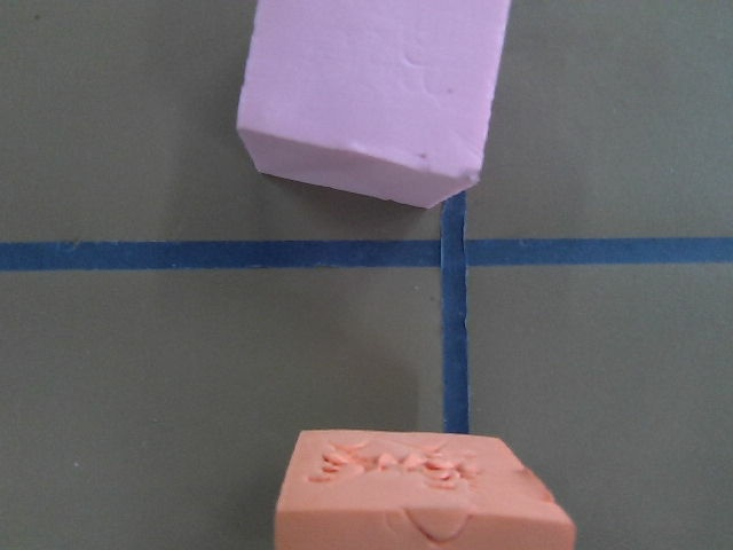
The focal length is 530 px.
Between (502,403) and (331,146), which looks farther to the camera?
(502,403)

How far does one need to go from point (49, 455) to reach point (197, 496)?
0.051m

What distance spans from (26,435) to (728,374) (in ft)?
0.845

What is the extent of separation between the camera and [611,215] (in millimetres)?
200

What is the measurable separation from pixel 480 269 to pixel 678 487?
4.55 inches

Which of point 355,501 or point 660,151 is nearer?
point 355,501

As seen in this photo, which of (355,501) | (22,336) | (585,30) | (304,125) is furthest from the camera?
(585,30)

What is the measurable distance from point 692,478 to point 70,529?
22.9 cm

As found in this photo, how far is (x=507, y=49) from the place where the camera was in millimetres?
195

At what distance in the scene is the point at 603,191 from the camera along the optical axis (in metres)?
0.200

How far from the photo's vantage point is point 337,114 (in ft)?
0.429

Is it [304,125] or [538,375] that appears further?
[538,375]

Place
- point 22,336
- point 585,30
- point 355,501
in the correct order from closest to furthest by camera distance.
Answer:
point 355,501 < point 22,336 < point 585,30

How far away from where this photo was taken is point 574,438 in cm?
20.0

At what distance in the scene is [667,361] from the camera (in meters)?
0.203

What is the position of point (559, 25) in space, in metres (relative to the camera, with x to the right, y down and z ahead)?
(0.072, -0.093, 0.197)

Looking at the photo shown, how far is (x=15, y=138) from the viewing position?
0.177 metres

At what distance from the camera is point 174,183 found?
0.182 metres

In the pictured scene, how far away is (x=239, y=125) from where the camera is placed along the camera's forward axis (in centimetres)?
12.8

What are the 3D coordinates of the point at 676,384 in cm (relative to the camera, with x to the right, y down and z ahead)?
(11.9, 4.1, 20.4)

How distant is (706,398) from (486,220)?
111 millimetres

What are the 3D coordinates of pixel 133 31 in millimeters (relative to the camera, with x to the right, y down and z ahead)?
(-79, -84, 180)
